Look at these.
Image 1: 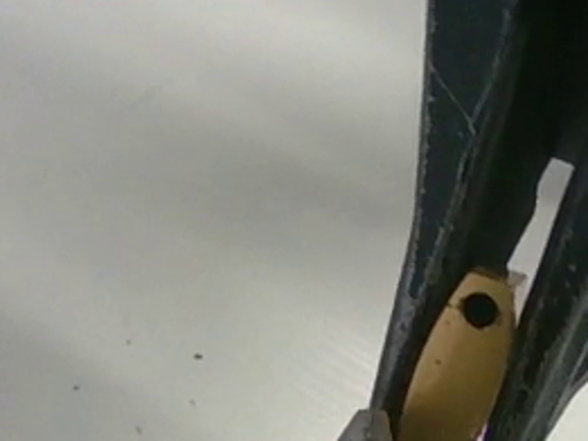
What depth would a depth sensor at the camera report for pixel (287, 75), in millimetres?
Around 438 millimetres.
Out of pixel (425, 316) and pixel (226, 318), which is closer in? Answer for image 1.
Pixel (425, 316) is in front.
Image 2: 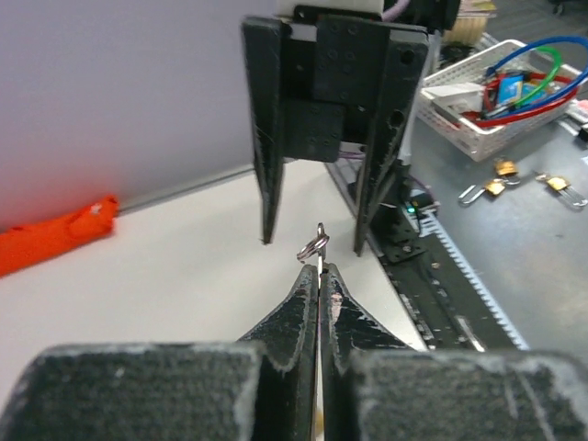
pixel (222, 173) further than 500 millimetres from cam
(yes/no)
Yes
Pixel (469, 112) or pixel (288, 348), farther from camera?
Probably pixel (469, 112).
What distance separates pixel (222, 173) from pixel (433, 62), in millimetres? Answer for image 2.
It's about 522 millimetres.
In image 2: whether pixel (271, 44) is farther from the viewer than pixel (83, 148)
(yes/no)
No
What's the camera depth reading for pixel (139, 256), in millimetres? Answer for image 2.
I'd estimate 751 millimetres.
